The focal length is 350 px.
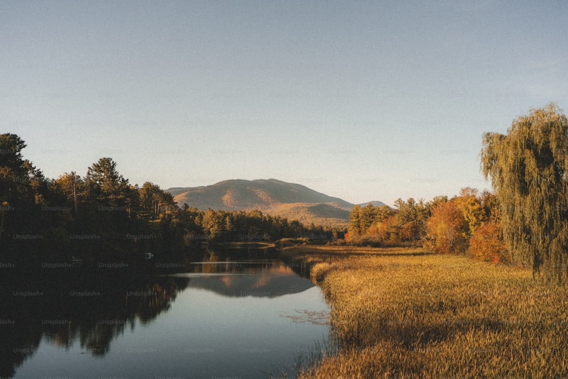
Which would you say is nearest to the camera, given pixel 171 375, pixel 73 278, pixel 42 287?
pixel 171 375

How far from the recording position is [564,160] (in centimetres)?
2231

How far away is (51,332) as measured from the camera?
2106 centimetres

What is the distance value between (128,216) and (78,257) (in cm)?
1418

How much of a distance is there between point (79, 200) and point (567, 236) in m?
64.1

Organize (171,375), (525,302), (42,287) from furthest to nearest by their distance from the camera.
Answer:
(42,287) → (525,302) → (171,375)

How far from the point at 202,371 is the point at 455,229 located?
64.5 metres

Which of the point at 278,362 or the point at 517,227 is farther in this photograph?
the point at 517,227

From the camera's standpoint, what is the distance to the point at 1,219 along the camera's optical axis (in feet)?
132

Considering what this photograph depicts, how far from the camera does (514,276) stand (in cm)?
3238

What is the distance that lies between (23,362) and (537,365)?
2116cm

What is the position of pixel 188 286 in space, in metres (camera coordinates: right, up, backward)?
(-10.59, -10.81, -39.47)

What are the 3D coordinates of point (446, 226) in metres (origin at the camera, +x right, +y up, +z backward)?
(31.98, -7.28, -69.94)

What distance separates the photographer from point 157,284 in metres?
40.3

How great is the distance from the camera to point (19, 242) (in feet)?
139

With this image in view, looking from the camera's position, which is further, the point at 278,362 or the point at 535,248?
the point at 535,248

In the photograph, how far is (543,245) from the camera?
76.5 ft

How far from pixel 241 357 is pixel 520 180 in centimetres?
2100

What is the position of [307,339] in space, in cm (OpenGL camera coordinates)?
(130, -848, -2005)

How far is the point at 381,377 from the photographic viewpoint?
1130 centimetres

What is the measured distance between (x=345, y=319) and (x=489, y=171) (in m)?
15.8

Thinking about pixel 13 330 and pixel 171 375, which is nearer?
pixel 171 375

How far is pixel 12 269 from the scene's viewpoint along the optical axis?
137ft
